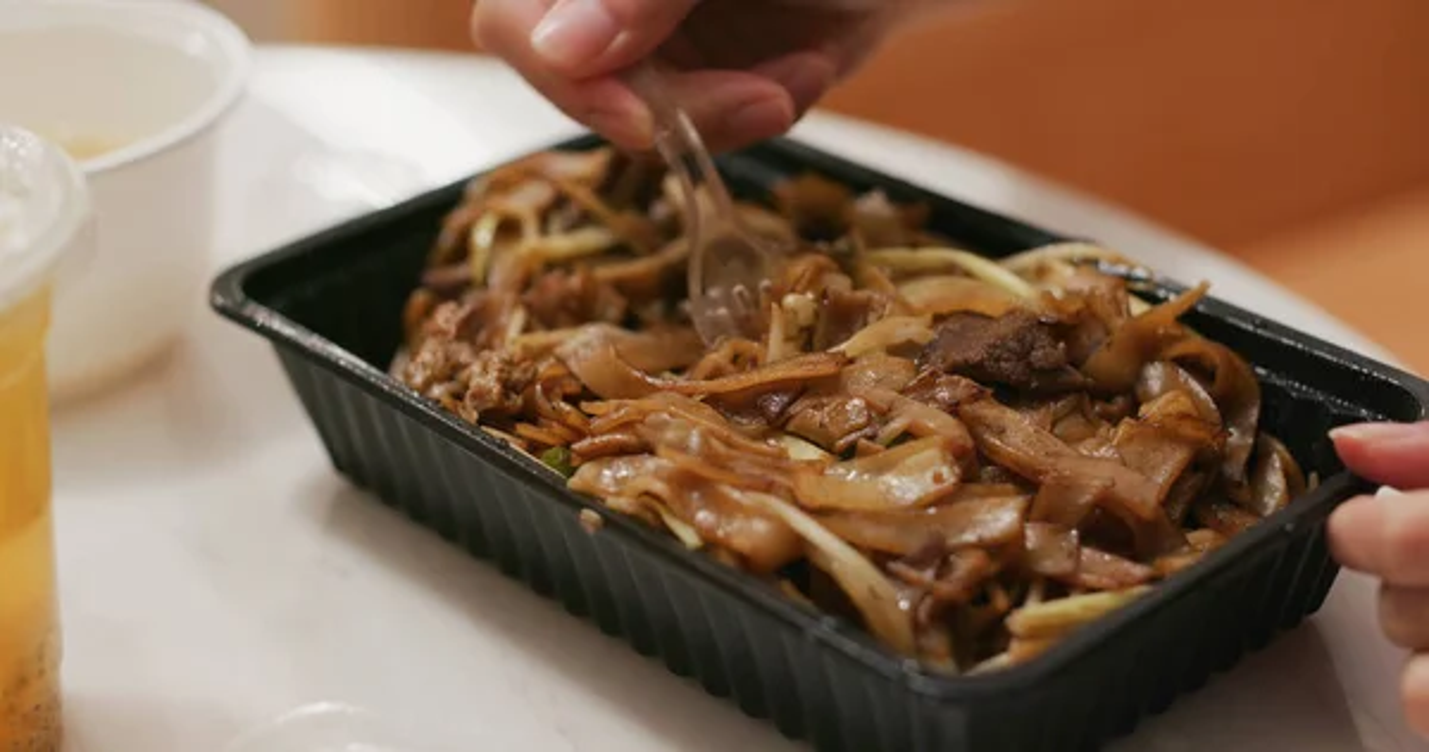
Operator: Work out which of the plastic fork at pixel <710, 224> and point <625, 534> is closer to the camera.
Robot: point <625, 534>
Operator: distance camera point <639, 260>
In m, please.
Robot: ~0.831 meters
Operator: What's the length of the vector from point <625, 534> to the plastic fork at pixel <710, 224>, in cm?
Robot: ~16.9 centimeters
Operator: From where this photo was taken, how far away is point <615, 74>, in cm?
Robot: ~78.5 centimeters
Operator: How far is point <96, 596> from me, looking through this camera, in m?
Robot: ~0.739 meters
